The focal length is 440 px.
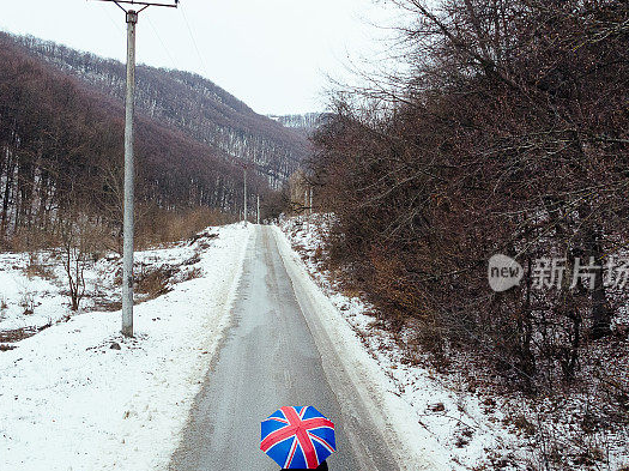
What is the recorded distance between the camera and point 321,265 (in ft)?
84.0

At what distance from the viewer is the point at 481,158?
817cm

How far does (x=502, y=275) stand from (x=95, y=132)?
195ft

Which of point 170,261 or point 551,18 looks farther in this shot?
point 170,261

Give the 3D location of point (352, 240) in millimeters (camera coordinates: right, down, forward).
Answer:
(1542, 270, 19072)

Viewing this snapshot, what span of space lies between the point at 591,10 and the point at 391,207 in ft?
27.3

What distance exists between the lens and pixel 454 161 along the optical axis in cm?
962

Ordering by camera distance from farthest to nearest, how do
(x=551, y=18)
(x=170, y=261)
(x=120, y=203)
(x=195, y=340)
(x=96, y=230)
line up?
1. (x=170, y=261)
2. (x=96, y=230)
3. (x=120, y=203)
4. (x=195, y=340)
5. (x=551, y=18)

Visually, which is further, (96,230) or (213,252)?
(213,252)

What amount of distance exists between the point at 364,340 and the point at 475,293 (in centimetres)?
434

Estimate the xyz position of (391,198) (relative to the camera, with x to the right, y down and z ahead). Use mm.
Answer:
(2153, -1019, 13248)

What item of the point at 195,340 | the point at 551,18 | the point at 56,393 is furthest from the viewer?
the point at 195,340

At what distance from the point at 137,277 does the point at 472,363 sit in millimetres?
20467

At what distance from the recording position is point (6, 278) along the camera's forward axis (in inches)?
932

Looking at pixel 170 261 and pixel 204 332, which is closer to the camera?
pixel 204 332

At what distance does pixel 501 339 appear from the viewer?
7980mm

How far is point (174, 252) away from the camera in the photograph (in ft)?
112

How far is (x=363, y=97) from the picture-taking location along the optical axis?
35.5ft

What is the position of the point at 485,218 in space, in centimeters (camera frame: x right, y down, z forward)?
(275, -24, 759)

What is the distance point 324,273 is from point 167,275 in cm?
877

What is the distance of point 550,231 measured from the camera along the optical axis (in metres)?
6.43

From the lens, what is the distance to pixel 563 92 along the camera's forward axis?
8356 mm

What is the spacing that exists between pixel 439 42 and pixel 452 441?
7.93m
